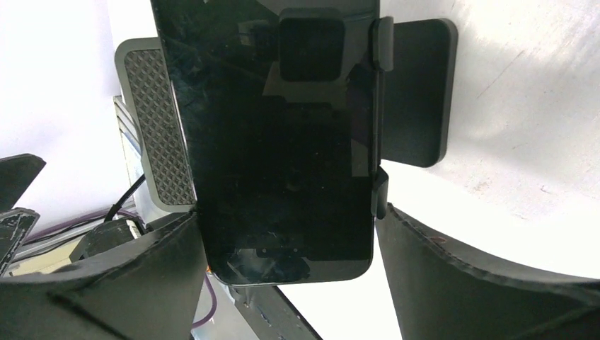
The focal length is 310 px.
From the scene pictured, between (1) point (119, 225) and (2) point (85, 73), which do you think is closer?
(1) point (119, 225)

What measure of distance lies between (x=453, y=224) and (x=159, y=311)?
154 millimetres

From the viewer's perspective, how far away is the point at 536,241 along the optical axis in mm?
142

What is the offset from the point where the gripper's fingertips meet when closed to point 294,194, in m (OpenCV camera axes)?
(-0.001, -0.009, -0.030)

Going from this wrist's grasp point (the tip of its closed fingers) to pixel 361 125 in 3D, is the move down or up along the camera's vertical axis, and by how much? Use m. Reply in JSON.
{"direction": "up", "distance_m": 0.035}

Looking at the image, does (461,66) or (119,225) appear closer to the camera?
(461,66)

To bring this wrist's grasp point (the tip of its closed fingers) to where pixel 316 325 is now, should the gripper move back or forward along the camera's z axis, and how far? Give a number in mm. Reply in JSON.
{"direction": "forward", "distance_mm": 159}

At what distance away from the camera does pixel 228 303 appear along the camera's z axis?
0.481 meters

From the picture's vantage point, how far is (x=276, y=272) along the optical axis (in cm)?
13.2

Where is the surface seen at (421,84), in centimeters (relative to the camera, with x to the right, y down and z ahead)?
(6.1, -4.4, 15.2)

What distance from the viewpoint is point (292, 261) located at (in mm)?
130

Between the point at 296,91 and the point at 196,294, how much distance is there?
7.7 cm

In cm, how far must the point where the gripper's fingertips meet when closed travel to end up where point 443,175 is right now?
8.2

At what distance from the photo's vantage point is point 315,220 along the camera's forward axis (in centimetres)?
12.3

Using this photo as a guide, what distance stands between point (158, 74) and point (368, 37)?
0.079 m

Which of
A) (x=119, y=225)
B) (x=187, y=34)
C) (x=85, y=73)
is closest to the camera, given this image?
(x=187, y=34)

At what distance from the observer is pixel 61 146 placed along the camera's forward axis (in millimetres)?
521

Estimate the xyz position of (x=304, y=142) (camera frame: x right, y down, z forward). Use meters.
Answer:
(0.002, -0.011, 0.111)

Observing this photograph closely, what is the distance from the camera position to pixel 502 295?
0.206 feet

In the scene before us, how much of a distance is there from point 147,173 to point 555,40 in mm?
171

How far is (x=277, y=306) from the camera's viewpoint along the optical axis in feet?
1.178

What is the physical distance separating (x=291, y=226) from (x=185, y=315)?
0.050 m

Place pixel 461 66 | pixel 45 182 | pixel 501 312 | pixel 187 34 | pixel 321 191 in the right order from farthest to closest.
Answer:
pixel 45 182, pixel 461 66, pixel 321 191, pixel 187 34, pixel 501 312

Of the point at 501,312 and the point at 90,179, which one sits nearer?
the point at 501,312

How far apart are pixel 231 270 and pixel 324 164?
0.203 ft

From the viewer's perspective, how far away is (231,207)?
0.120 m

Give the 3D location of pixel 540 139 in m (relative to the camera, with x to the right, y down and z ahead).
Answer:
(0.103, -0.014, 0.129)
